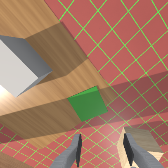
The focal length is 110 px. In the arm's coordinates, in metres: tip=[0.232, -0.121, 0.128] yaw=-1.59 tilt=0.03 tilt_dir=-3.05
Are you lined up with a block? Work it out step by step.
Block: pixel (141, 140)
Spot straight below the gripper: (99, 107)
Offset right in the picture ≈ 0.074 m
Offset up in the picture ≈ -0.053 m
Picture right, in the arm's axes = (cos(yaw), sin(yaw)) = (cos(-1.59), sin(-1.59)) = (-0.019, -1.000)
Picture up, in the arm's axes = (-sin(yaw), cos(yaw)) = (1.000, -0.019)
Move = offset right · picture right + offset up · picture up = 0.074 · (-0.019, -1.000) + (-0.053) · (1.000, -0.019) = (-0.054, -0.073) m
New position = tip + move = (0.232, -0.121) + (-0.054, -0.073) = (0.178, -0.194) m
Distance to move = √((-0.054)² + (-0.073)²) = 0.091 m
Lined up (within 0.02 m)? 0.091 ≥ 0.02, so no
